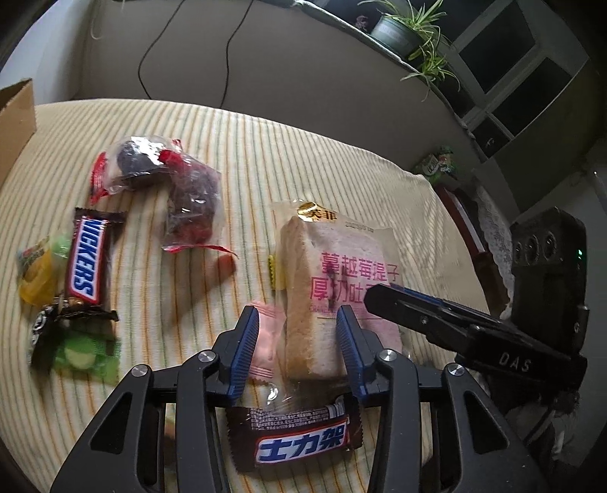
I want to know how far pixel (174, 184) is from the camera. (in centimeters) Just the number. 12.4
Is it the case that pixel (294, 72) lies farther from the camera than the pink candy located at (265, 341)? yep
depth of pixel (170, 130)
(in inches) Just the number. 6.9
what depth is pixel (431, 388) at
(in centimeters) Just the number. 6.2
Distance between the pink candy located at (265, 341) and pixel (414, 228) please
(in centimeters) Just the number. 26.1
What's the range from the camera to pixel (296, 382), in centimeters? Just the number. 12.6
